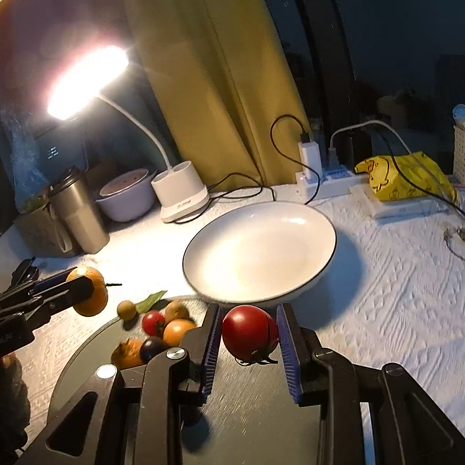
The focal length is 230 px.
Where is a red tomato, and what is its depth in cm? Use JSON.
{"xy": [250, 332], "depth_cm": 11.3}
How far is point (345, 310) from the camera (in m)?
0.197
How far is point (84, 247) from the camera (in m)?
0.380
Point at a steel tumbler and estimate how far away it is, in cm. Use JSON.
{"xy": [79, 213], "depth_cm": 34.0}
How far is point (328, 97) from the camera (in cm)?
34.5
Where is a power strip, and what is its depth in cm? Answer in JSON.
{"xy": [332, 177], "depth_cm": 35.7}
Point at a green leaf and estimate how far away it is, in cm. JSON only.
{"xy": [152, 300], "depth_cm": 25.7}
